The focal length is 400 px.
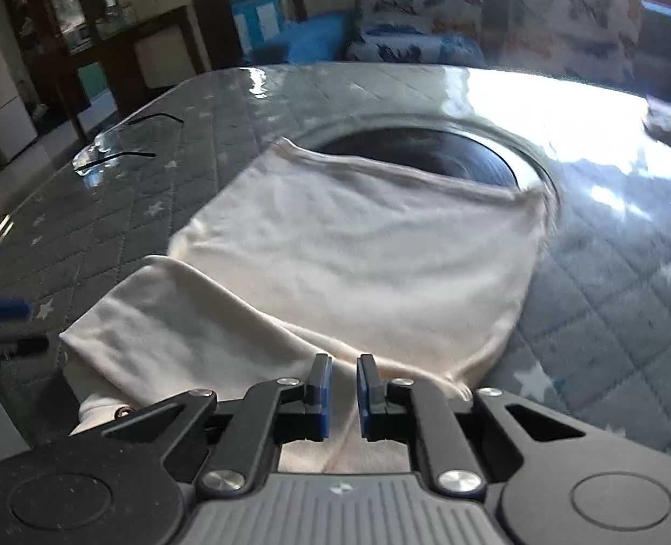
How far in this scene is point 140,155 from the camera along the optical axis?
1.653 ft

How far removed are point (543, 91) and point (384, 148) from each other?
27.5 centimetres

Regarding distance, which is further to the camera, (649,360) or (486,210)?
(486,210)

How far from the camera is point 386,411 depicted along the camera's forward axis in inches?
3.68

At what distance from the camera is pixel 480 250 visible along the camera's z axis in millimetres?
271

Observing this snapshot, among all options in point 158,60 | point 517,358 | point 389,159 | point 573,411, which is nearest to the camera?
point 573,411

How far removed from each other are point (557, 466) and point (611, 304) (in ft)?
0.713

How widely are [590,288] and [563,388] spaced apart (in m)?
0.081

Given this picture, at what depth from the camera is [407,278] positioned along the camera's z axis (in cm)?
26.5

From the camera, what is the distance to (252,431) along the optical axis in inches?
2.84

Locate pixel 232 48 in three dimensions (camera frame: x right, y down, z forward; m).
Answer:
(-0.753, -1.611, 2.510)

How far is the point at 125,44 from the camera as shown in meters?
2.171

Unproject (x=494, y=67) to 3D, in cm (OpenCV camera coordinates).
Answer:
(68.2, -88.5, 147.2)

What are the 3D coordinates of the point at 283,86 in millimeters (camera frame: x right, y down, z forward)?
(-84, -297, 592)

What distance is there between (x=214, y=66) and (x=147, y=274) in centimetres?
275.8

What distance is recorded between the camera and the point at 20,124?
3.095 m

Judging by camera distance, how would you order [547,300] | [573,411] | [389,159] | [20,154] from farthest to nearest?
[20,154], [389,159], [547,300], [573,411]

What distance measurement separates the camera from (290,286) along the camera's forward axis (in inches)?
10.90

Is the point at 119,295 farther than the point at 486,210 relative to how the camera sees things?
No

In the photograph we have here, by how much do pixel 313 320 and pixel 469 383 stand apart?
105 mm

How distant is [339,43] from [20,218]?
156.7 centimetres

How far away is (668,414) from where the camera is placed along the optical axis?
0.157 meters

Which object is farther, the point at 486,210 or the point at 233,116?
the point at 233,116
